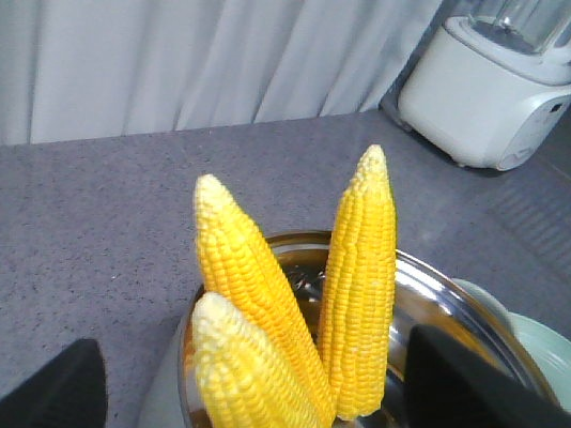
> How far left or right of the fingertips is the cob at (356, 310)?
Close to 7.1 centimetres right.
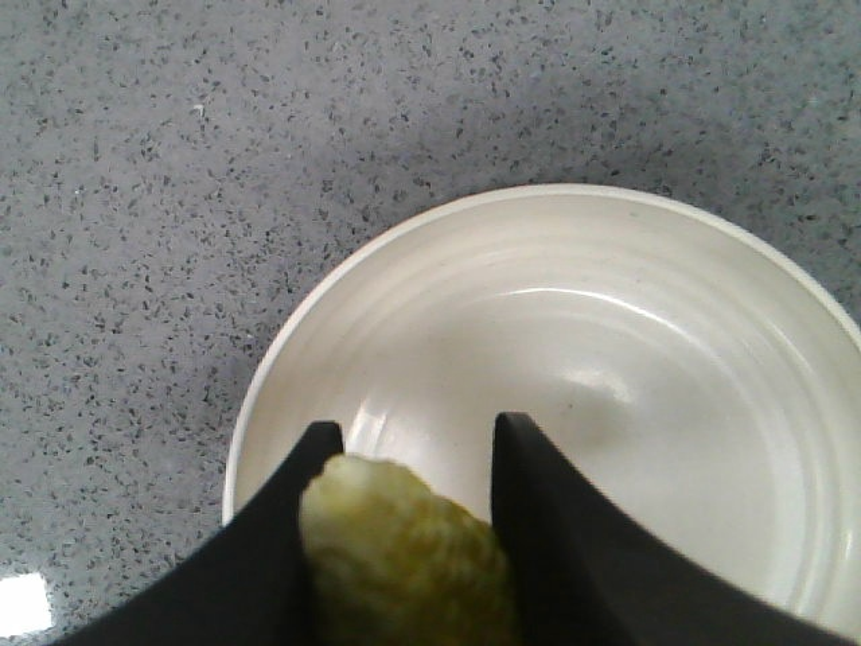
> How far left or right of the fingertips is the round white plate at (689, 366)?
Close to 8.8 centimetres right.
